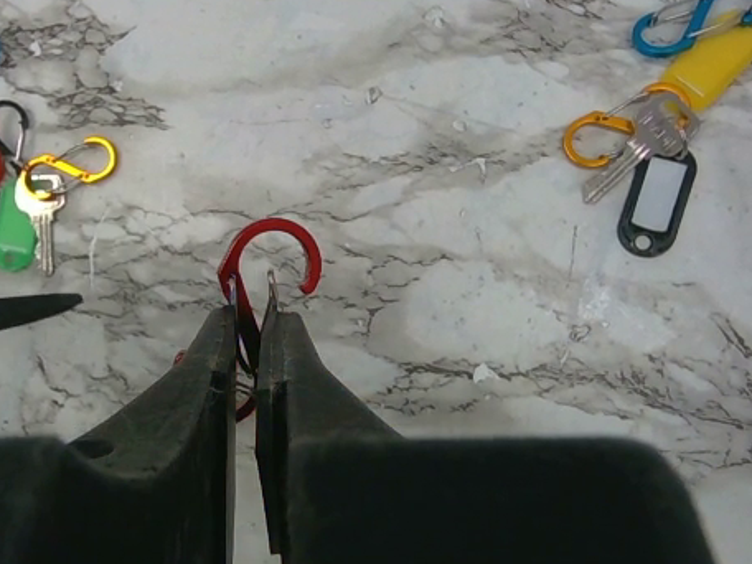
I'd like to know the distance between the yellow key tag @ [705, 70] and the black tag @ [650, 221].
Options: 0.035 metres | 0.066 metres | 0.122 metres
0.066 metres
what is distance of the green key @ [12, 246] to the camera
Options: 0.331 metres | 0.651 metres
0.331 metres
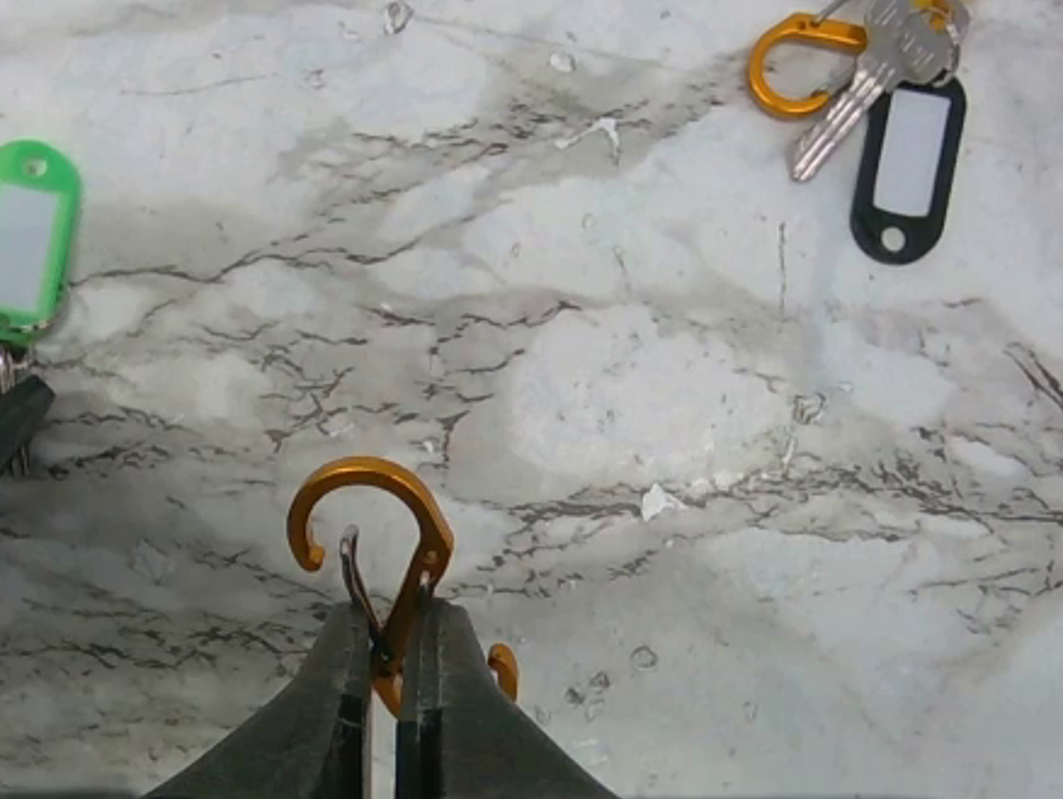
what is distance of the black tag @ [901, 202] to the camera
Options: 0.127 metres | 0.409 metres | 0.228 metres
0.228 metres
